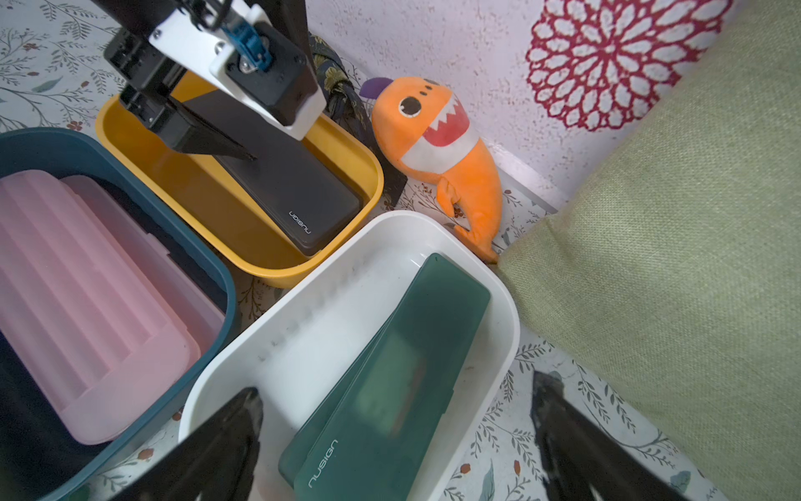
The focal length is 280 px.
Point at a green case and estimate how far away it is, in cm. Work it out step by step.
Pixel: (363, 461)
Opposite edges: (358, 370), (440, 417)
Size in the image = √((440 - 358)² + (417 - 370)²) = 95 px
Real size ≈ 7.1 cm
Distance from the camera = focal length · real size / size in the image = 280 · 7.1 / 95 = 20.9 cm
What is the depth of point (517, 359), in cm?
30.1
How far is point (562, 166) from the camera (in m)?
0.41
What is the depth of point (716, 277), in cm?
19.6
